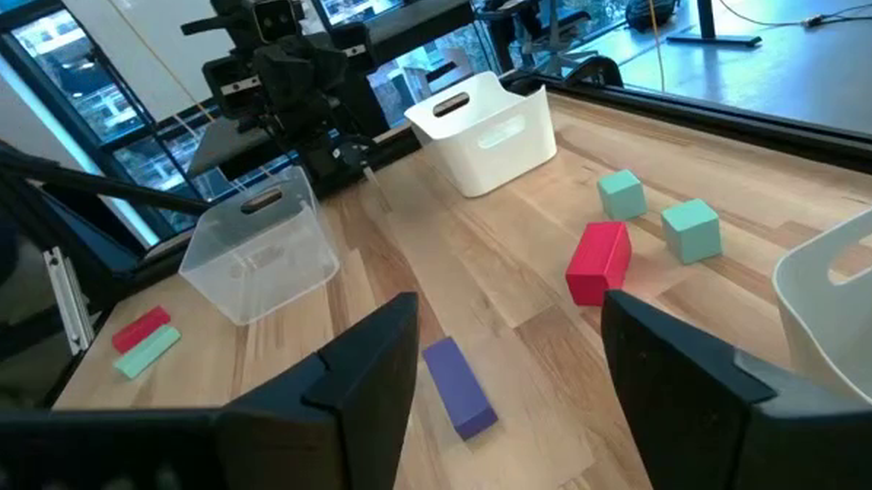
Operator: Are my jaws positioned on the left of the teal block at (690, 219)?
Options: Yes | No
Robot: Yes
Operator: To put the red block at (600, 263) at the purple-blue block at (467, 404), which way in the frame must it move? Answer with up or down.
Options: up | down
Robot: down
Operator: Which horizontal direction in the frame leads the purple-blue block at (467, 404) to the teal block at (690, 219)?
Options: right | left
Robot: right
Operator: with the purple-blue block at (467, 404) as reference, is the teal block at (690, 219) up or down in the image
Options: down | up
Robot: up
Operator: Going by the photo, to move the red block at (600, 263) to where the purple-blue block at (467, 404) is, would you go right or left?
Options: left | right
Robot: left
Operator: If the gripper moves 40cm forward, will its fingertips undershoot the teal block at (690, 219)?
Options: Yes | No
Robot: No
